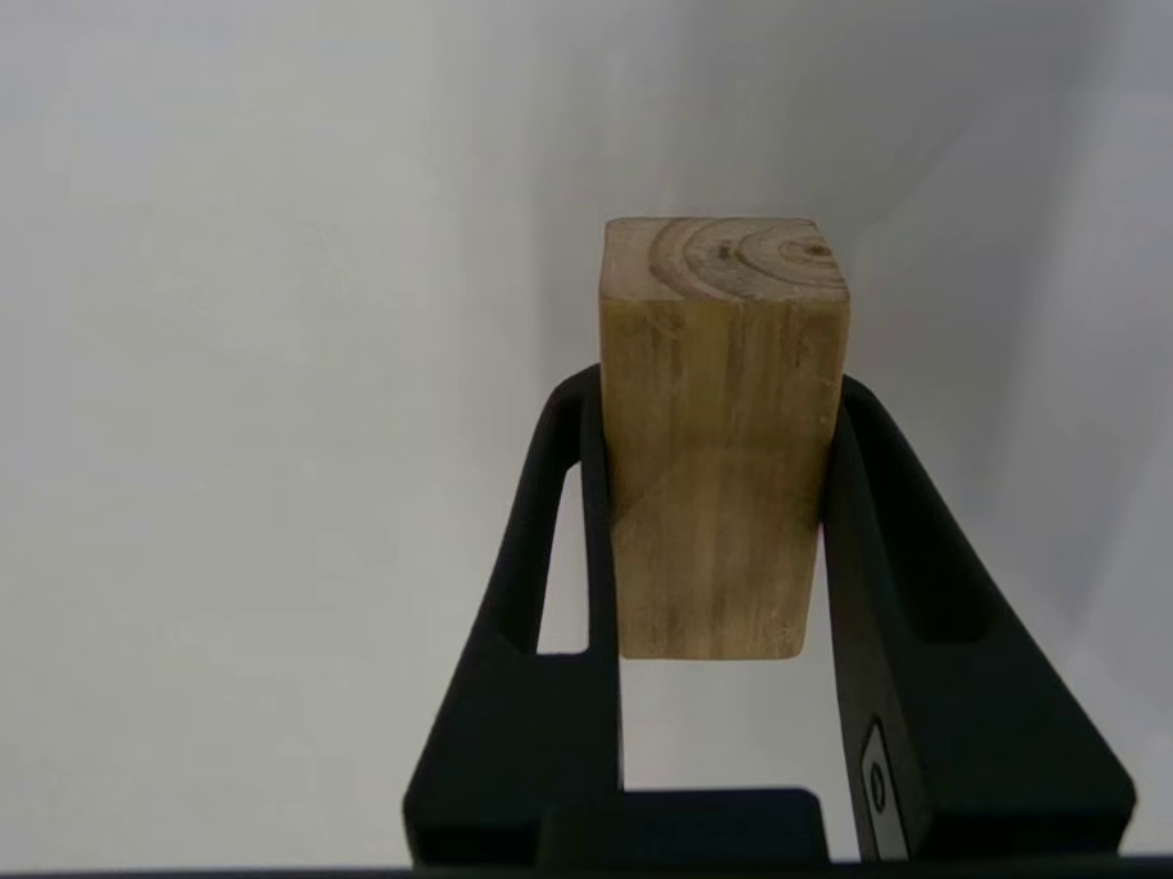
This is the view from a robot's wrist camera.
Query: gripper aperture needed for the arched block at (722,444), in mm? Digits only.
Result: 27
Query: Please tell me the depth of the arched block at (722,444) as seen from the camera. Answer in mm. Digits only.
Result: 101
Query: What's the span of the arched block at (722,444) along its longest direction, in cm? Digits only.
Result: 6.2
